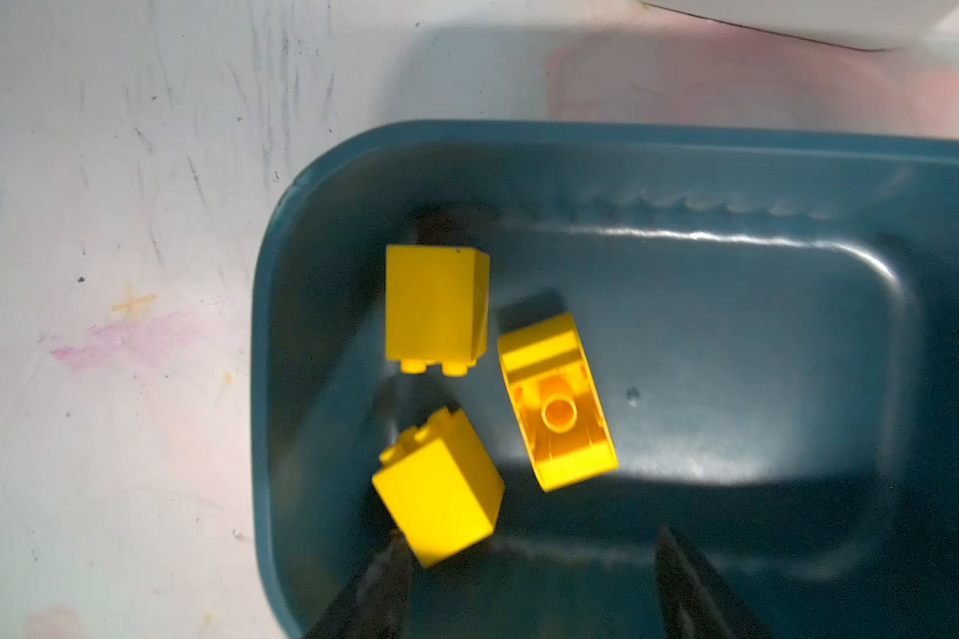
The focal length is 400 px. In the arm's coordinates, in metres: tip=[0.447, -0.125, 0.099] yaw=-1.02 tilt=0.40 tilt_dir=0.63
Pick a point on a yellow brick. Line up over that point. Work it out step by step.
Yellow brick: pixel (437, 481)
Where the gripper would land: (535, 441)
Offset right in the picture ≈ -0.036 m
Offset up in the picture ≈ -0.012 m
Picture right, in the arm's axes = (cos(yaw), sin(yaw)) = (cos(-1.02), sin(-1.02)) = (0.523, -0.852)
Picture up, in the arm's axes = (-sin(yaw), cos(yaw)) = (0.852, 0.523)
Move = offset right * picture right + offset up * picture up = -0.036 * (0.523, -0.852) + (-0.012) * (0.852, 0.523) = (-0.029, 0.024) m
New position = tip + move = (0.447, -0.125) + (-0.029, 0.024) = (0.418, -0.101) m
Length of the move = sqrt((-0.029)^2 + 0.024^2) = 0.038 m
Lined up to begin with (within 0.02 m)? 0.038 >= 0.02, so no
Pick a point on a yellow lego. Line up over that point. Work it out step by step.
Yellow lego: pixel (544, 365)
Where the gripper would land: (535, 441)
Offset right in the picture ≈ 0.003 m
Offset up in the picture ≈ 0.028 m
Picture right, in the arm's axes = (cos(yaw), sin(yaw)) = (cos(-1.02), sin(-1.02)) = (0.523, -0.852)
Picture up, in the arm's axes = (-sin(yaw), cos(yaw)) = (0.852, 0.523)
Move = offset right * picture right + offset up * picture up = 0.003 * (0.523, -0.852) + 0.028 * (0.852, 0.523) = (0.025, 0.012) m
New position = tip + move = (0.447, -0.125) + (0.025, 0.012) = (0.472, -0.113) m
Length of the move = sqrt(0.025^2 + 0.012^2) = 0.028 m
Lined up to begin with (within 0.02 m)? 0.028 >= 0.02, so no
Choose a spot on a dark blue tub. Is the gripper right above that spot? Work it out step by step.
Dark blue tub: pixel (839, 306)
Where the gripper would land: (535, 441)
Offset right in the picture ≈ 0.124 m
Offset up in the picture ≈ 0.048 m
Picture right, in the arm's axes = (cos(yaw), sin(yaw)) = (cos(-1.02), sin(-1.02)) = (0.523, -0.852)
Picture up, in the arm's axes = (-sin(yaw), cos(yaw)) = (0.852, 0.523)
Move = offset right * picture right + offset up * picture up = 0.124 * (0.523, -0.852) + 0.048 * (0.852, 0.523) = (0.106, -0.081) m
New position = tip + move = (0.447, -0.125) + (0.106, -0.081) = (0.553, -0.206) m
Length of the move = sqrt(0.106^2 + (-0.081)^2) = 0.133 m
Lined up (within 0.02 m)? 0.133 >= 0.02, so no
